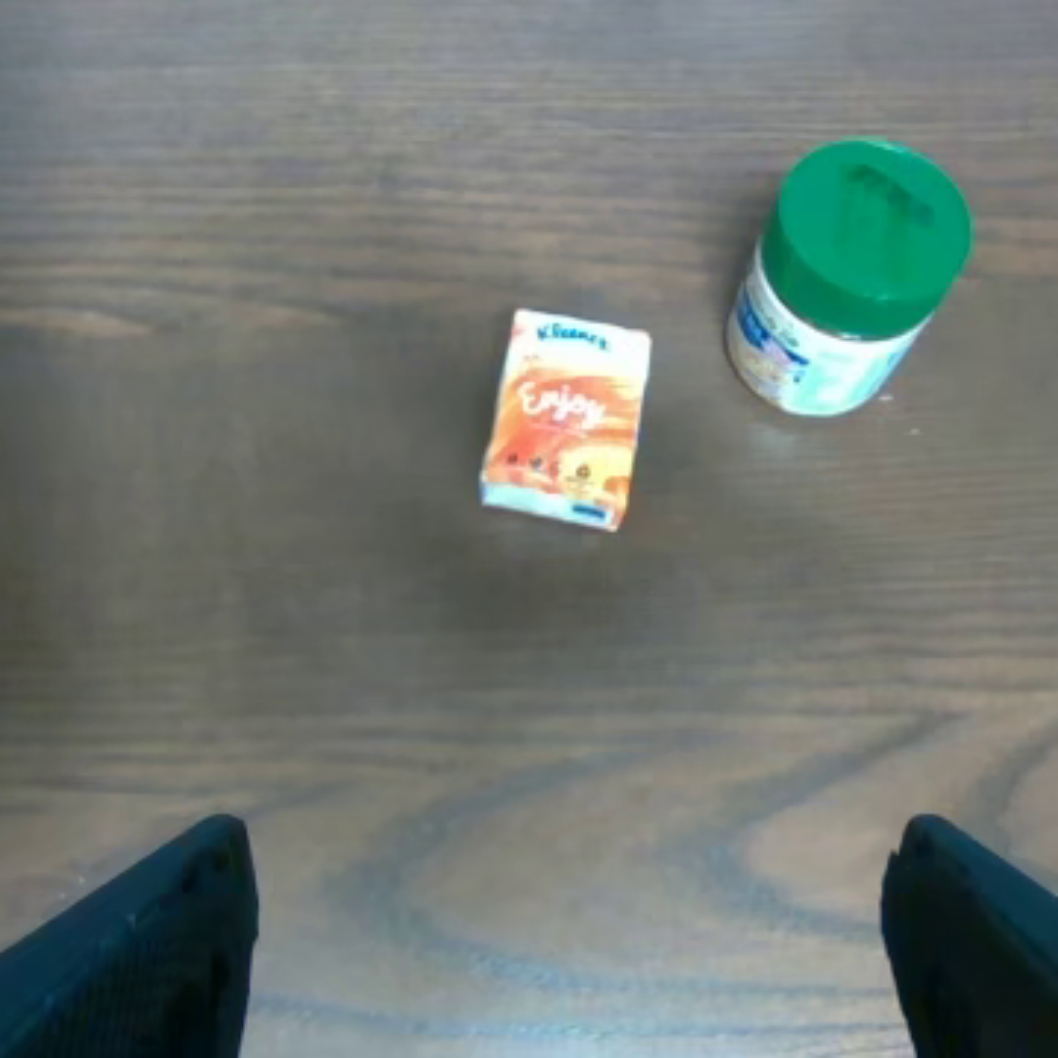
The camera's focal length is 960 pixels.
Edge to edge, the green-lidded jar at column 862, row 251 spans 2.4 in.
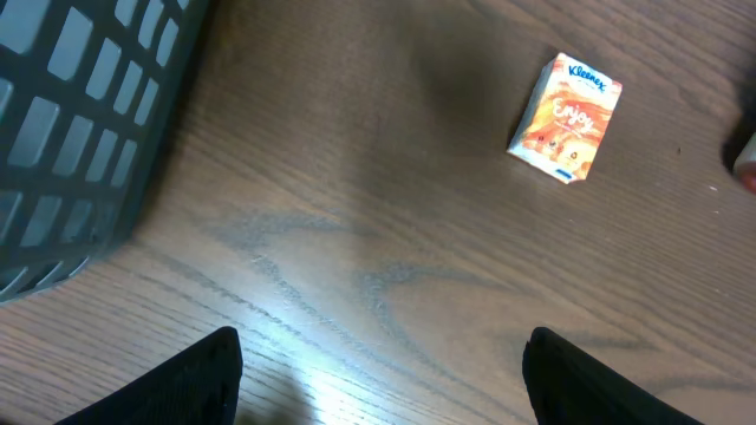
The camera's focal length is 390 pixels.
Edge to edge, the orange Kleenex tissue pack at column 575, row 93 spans 2.1 in.
